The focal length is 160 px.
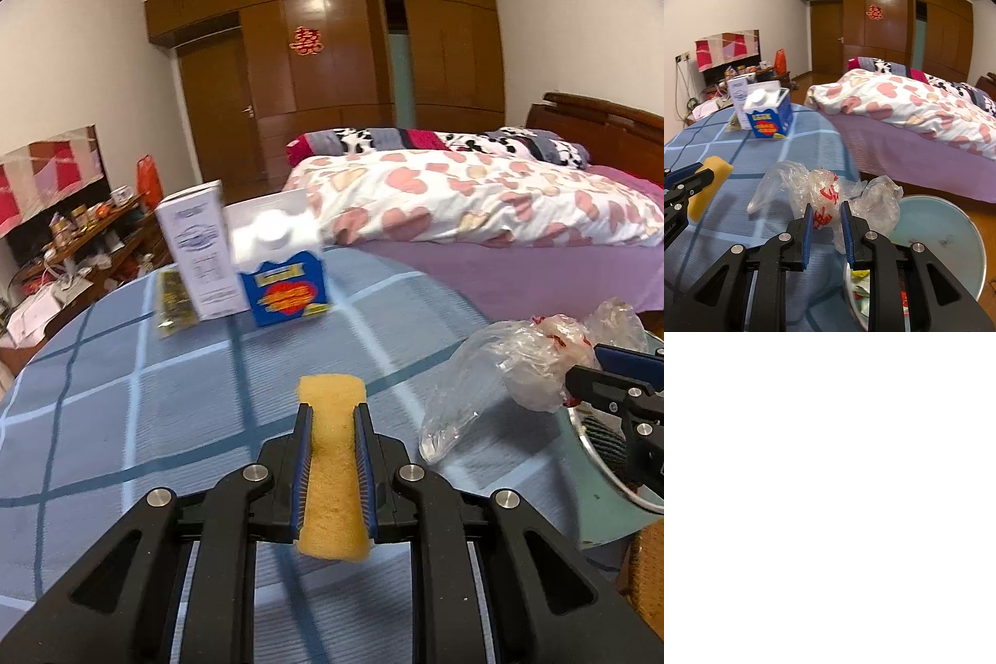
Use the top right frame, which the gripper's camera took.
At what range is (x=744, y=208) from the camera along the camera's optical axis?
181 millimetres

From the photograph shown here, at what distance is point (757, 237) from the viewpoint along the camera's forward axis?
0.150 m

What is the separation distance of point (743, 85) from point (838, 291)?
36.9 centimetres

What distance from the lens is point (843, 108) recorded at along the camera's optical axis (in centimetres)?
66.3

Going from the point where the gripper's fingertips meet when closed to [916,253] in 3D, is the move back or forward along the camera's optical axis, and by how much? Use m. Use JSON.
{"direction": "back", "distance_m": 0.070}

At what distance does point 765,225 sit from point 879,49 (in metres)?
3.286

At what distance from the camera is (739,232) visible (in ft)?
0.504

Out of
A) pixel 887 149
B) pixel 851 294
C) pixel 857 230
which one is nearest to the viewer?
pixel 857 230

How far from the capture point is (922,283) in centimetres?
4.1

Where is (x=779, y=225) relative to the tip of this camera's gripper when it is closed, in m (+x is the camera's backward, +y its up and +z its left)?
(-0.034, -0.029, 0.054)

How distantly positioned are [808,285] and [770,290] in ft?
0.355

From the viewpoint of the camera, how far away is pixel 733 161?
0.835 ft

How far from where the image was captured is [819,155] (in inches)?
9.74

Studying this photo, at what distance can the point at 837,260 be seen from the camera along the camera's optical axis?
14.6cm

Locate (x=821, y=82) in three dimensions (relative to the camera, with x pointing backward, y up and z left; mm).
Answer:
(-2883, 1704, 169)

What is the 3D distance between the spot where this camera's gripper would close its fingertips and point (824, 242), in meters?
0.048

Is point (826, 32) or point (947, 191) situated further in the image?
point (826, 32)

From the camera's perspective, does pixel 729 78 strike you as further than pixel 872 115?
Yes

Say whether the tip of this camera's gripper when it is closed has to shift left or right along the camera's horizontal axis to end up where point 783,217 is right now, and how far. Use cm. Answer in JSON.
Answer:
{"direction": "left", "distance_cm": 5.2}

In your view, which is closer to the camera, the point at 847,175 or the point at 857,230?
the point at 857,230

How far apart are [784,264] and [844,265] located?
109 mm

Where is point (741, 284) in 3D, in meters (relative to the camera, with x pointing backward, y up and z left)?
(-0.045, -0.051, 0.038)

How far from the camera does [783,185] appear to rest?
0.148m

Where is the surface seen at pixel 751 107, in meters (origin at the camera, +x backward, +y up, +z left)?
(-0.250, 0.108, 0.143)

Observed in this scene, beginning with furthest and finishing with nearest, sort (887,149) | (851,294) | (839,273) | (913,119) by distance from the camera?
(887,149) > (913,119) > (839,273) > (851,294)

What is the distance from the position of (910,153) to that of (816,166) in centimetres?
60.7

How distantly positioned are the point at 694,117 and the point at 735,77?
3.696ft
